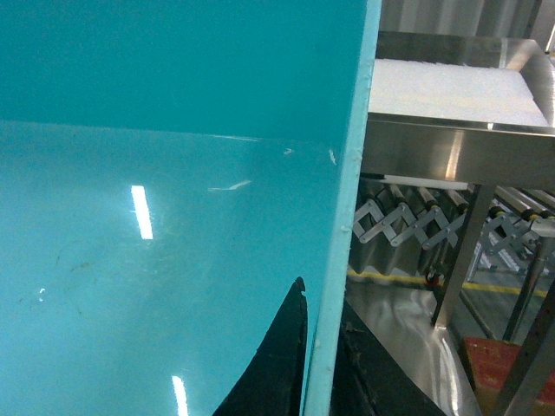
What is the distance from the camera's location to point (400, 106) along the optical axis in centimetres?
52.6

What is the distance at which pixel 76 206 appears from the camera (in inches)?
7.48

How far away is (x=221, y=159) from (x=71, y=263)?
9.5 centimetres

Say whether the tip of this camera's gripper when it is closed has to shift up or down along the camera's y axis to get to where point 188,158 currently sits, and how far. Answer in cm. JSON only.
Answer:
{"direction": "up", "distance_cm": 5.5}

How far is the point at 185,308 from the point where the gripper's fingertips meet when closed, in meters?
0.09

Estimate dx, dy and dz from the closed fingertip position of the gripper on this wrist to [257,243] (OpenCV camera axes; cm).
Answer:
(-2.0, -0.8, 7.5)

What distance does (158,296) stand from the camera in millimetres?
170

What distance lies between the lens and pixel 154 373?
15.6 cm

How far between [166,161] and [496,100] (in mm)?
577

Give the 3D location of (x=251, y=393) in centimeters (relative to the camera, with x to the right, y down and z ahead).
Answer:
(-0.5, 3.2, 6.2)

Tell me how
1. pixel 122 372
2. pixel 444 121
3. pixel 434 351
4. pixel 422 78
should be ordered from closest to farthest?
pixel 122 372, pixel 444 121, pixel 422 78, pixel 434 351

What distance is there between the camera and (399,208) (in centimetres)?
127.9

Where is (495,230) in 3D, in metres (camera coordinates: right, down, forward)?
(0.816, 0.056, 1.294)

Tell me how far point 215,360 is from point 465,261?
1.05 metres

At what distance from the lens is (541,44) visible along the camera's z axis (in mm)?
888

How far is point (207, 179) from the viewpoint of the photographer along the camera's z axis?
18.9 centimetres

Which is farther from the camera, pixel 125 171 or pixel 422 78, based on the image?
pixel 422 78

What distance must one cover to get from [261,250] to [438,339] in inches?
43.64

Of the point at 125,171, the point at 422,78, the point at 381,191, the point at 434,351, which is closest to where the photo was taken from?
the point at 125,171

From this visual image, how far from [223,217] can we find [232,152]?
39 millimetres

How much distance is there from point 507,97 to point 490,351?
36.30 inches

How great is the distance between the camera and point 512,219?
1267 mm

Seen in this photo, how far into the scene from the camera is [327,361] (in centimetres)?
7.4

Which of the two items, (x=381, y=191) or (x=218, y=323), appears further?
(x=381, y=191)

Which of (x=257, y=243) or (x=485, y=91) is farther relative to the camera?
(x=485, y=91)

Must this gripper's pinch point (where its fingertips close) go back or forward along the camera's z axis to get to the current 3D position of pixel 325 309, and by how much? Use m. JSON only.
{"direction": "back", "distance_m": 0.023}

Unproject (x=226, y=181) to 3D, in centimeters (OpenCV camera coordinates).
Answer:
(-2.9, -1.8, 18.8)
